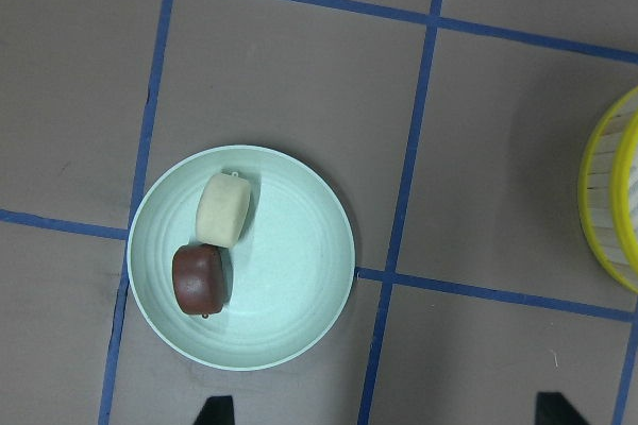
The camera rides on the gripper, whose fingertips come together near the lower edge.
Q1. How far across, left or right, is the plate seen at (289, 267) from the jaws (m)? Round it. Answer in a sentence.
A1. The lateral shift required before the jaws line up with the plate seen at (289, 267) is 0.06 m left.

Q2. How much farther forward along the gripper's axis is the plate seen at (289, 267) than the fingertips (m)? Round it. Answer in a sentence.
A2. The plate seen at (289, 267) lies ahead of the gripper tips, along the gripper axis, by 0.30 m.

